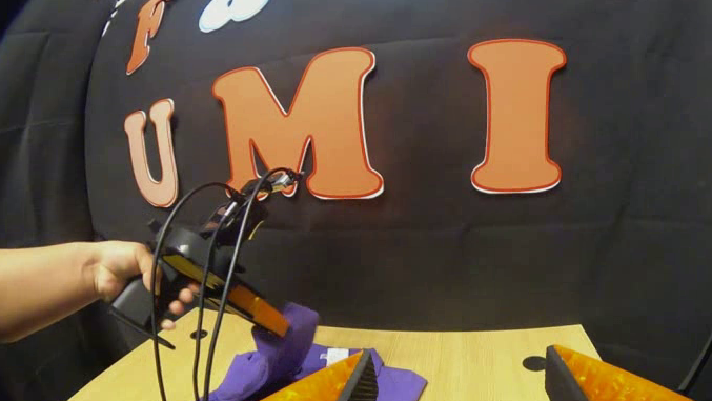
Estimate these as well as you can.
| the spot at pixel (448, 102) z-depth (inches) | 21.1 |
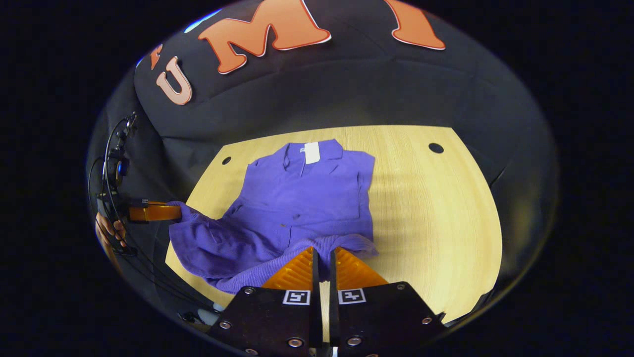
| the spot at pixel (216, 174) z-depth (inches) | 23.3 |
